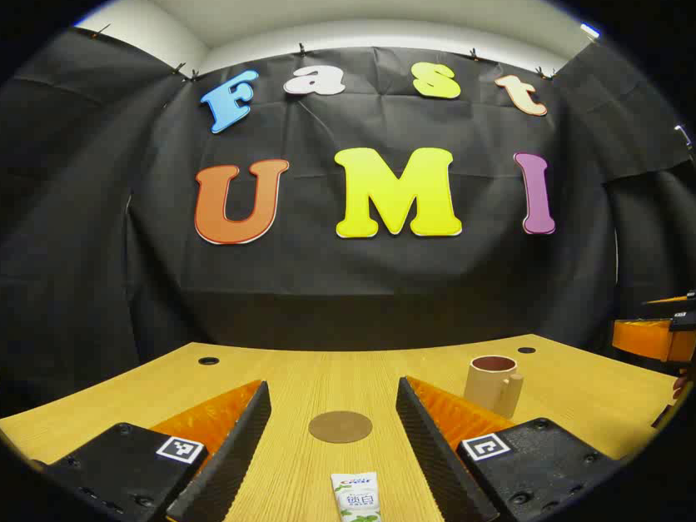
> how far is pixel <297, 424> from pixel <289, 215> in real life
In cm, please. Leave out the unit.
59.0
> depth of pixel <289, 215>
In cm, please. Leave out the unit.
72.0
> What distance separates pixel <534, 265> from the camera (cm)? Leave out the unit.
68.6
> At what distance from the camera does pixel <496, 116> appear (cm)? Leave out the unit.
73.3
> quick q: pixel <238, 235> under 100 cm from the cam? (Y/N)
Y
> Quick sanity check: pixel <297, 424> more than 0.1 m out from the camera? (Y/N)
Y
